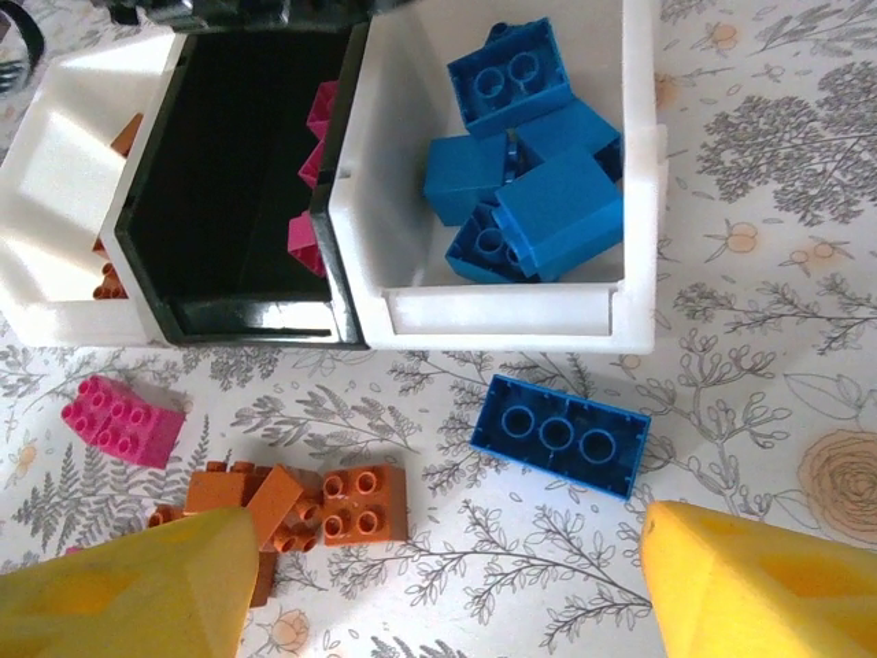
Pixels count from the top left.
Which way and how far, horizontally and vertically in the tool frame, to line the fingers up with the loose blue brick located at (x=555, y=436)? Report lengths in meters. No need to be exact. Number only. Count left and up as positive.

[-0.04, -0.05]

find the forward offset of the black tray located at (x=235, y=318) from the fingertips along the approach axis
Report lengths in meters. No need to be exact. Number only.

0.17

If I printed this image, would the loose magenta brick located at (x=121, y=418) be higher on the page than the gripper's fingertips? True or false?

True.

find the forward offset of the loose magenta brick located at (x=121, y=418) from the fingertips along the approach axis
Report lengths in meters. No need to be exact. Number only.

0.17

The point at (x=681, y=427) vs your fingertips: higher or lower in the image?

Higher.

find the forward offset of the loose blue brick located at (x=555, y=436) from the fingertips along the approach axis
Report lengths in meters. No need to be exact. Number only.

0.10

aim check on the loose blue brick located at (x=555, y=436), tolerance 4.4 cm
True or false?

False.

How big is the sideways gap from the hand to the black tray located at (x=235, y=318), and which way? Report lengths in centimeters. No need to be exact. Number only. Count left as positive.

+10

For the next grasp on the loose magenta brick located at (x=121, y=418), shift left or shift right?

left

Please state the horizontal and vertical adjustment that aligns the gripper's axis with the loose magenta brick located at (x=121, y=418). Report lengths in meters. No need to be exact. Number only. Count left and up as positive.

[+0.17, -0.09]

